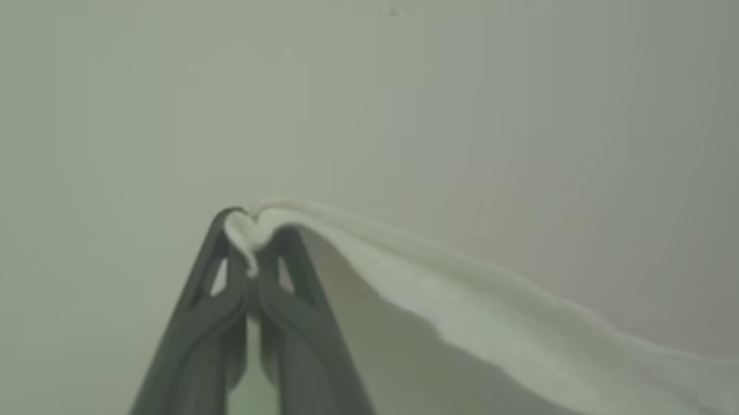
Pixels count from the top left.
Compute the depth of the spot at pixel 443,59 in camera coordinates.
35.3cm
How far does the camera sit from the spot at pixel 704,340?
31.6cm
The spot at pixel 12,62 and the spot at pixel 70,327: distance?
19.2cm
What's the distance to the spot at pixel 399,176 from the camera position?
28.4cm
